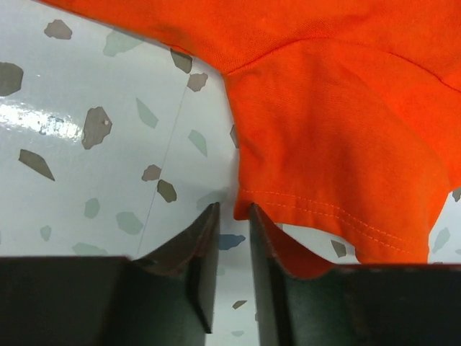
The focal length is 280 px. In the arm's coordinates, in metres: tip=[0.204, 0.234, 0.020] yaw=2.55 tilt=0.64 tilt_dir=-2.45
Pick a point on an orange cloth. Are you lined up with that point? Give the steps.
Orange cloth: at (343, 88)
Going straight down, the gripper lands at: (230, 206)
Offset right in the image ~ 0.051 m
Offset up in the image ~ 0.062 m
Image right, in the arm's axes = (cos(yaw), sin(yaw)) = (cos(2.55), sin(2.55)) = (-0.830, 0.558)
Image up, in the arm's axes = (-sin(yaw), cos(yaw)) = (-0.558, -0.830)
Move = offset right * image right + offset up * image up = 0.051 * (-0.830, 0.558) + 0.062 * (-0.558, -0.830) = (-0.077, -0.023) m
New position = tip + move = (0.204, 0.234) + (-0.077, -0.023) = (0.127, 0.211) m
Length of the move = sqrt((-0.077)**2 + (-0.023)**2) = 0.080 m
Lined up (within 0.02 m)? 0.080 >= 0.02, so no
